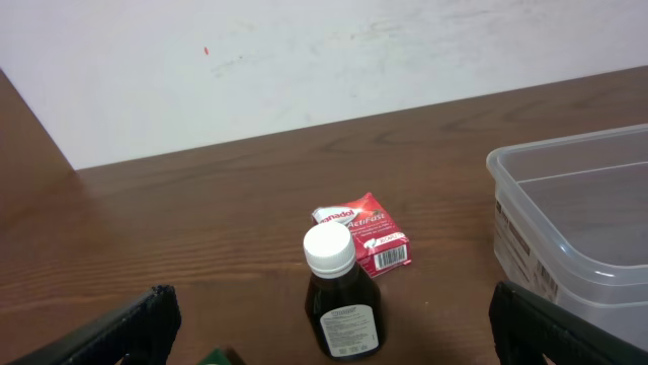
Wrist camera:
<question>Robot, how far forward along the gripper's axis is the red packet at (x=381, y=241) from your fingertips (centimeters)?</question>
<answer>17.1 centimeters more.</answer>
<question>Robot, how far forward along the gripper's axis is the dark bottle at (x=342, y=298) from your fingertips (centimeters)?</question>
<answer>8.3 centimeters more.</answer>
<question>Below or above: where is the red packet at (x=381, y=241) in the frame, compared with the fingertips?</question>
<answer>In the frame, the red packet at (x=381, y=241) is above the fingertips.</answer>
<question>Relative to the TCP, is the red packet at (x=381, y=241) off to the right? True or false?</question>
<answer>True.</answer>
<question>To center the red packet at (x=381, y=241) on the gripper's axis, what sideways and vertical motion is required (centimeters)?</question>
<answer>It's 5.0 centimeters right and 10.4 centimeters down.</answer>
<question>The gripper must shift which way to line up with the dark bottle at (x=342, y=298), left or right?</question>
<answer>I'd say right.</answer>
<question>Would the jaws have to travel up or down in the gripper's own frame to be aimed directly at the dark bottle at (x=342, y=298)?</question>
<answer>Move down.</answer>
